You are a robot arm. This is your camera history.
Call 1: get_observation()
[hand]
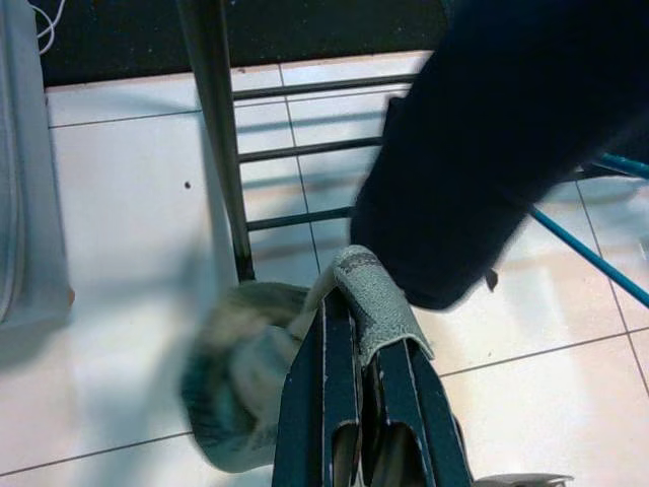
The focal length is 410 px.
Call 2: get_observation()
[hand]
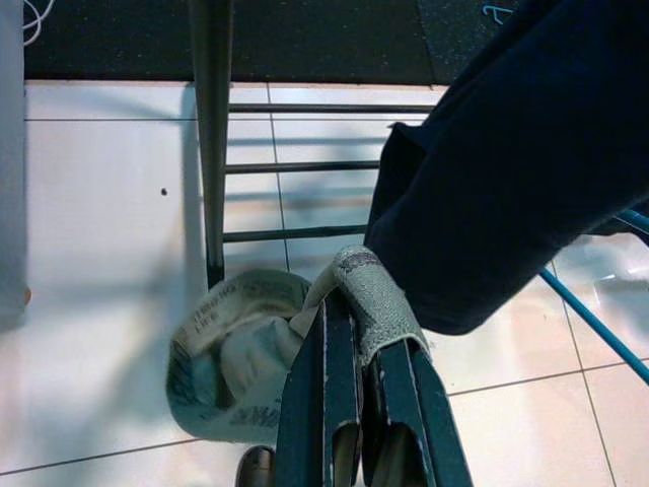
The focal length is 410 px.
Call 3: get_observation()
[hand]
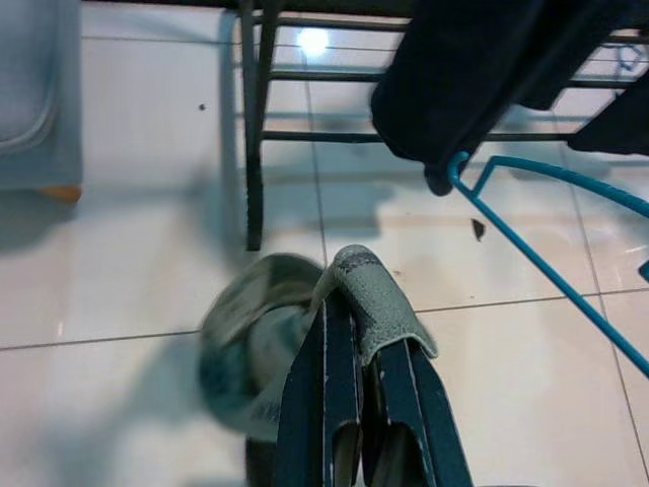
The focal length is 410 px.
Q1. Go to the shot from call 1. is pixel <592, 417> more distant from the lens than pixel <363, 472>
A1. Yep.

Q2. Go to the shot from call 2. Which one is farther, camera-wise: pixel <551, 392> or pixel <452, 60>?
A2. That's pixel <452, 60>.

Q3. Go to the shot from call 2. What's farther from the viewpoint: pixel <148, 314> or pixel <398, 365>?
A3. I'd go with pixel <148, 314>.

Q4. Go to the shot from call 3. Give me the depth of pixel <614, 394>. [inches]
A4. The camera is 29.7in from pixel <614, 394>.

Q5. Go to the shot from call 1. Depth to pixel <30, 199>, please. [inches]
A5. Close to 18.3in.

